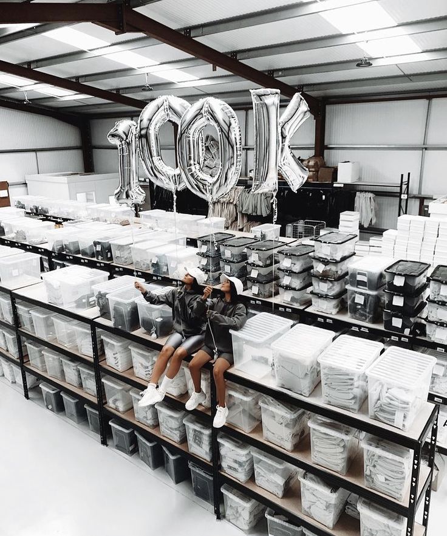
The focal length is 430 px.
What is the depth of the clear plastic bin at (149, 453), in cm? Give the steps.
Edge pixels: (135, 431), (161, 466)
True size ≈ 41.1 cm
Size in pixels = √((161 - 135)² + (466 - 431)²) = 44 px
Depth = focal length × true size / size in pixels = 430 × 41.1 / 44 = 401.7 cm
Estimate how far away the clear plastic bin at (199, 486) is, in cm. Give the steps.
Edge pixels: (189, 462), (212, 505)
True size ≈ 41.6 cm
Size in pixels = √((212 - 189)² + (505 - 462)²) = 49 px
Depth = focal length × true size / size in pixels = 430 × 41.6 / 49 = 365.1 cm
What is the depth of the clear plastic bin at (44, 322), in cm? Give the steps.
Edge pixels: (43, 308), (43, 339)
True size ≈ 35.0 cm
Size in pixels = 339 - 308 = 31 px
Depth = focal length × true size / size in pixels = 430 × 35.0 / 31 = 485.5 cm
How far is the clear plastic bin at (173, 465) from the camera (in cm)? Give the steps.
Edge pixels: (162, 446), (186, 480)
True size ≈ 37.4 cm
Size in pixels = √((186 - 162)² + (480 - 446)²) = 42 px
Depth = focal length × true size / size in pixels = 430 × 37.4 / 42 = 382.9 cm
